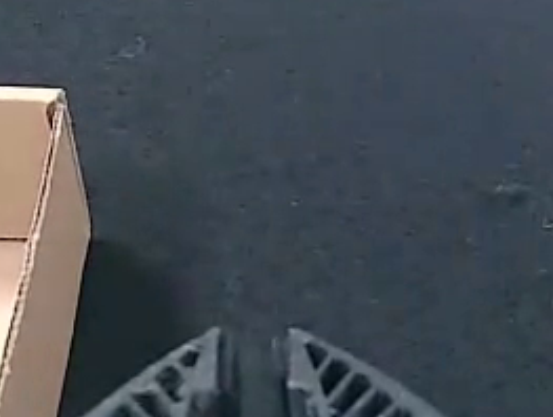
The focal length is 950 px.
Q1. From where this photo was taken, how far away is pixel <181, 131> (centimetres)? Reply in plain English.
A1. The camera is 31.4 centimetres from pixel <181, 131>.

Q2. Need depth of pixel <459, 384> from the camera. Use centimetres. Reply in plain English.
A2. Around 24.4 centimetres.

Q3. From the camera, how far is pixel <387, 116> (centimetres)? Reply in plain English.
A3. Around 31.7 centimetres.

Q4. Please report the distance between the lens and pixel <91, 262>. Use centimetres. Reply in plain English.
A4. Roughly 27.6 centimetres.

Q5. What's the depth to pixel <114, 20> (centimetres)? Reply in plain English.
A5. About 35.7 centimetres.

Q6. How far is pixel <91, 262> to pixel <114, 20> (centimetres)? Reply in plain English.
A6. ~11.7 centimetres

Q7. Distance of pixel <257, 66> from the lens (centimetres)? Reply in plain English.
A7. Somewhere near 33.7 centimetres.

